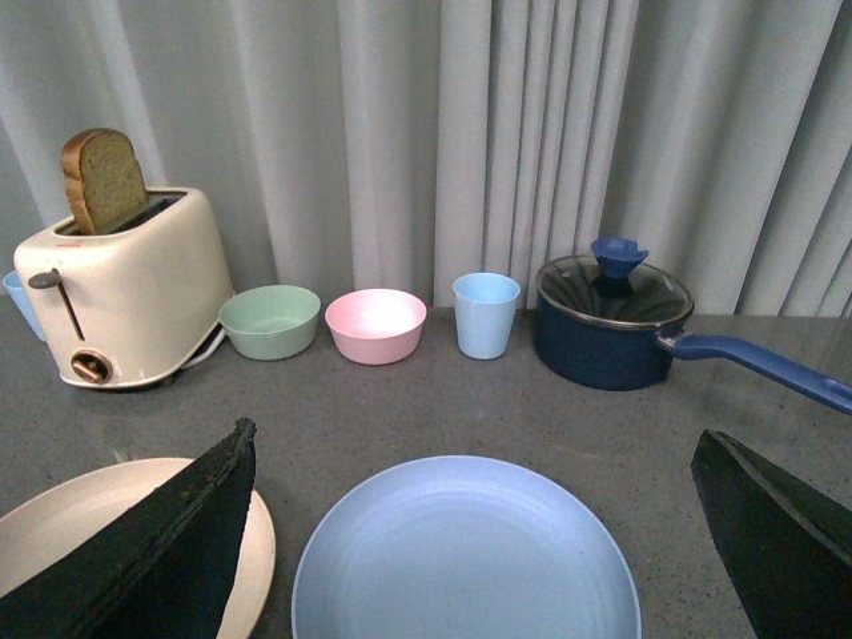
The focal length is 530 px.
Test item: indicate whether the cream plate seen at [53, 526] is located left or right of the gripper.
With the gripper as reference, the cream plate seen at [53, 526] sits to the left.
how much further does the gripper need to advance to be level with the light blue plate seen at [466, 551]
The light blue plate seen at [466, 551] lies ahead of the gripper tips, along the gripper axis, by 17.9 centimeters.
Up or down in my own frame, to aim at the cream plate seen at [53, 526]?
To point right at the cream plate seen at [53, 526], the image-frame shift for the gripper is down.
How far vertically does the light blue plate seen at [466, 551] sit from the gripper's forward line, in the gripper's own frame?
The vertical component of the light blue plate seen at [466, 551]'s offset from the gripper axis, in the wrist image, is 27.0 centimeters down.
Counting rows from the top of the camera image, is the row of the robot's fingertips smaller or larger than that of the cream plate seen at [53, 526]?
The row number is smaller for the robot's fingertips.
